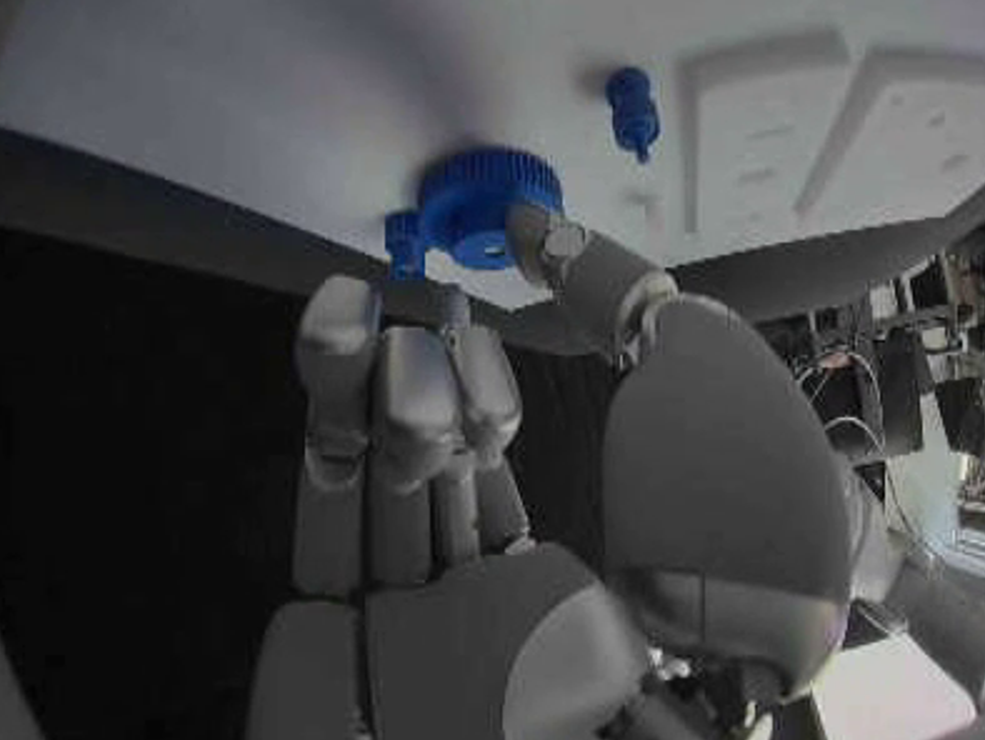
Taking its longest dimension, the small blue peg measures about 2.4 cm.
